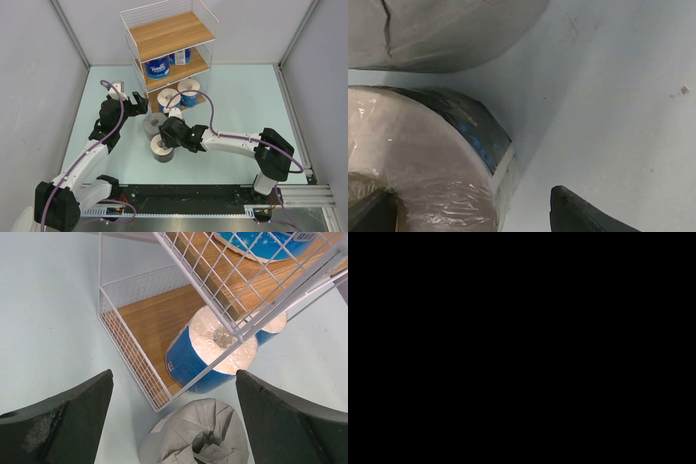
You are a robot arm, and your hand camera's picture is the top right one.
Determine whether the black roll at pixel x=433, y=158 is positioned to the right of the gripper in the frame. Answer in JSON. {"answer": false}
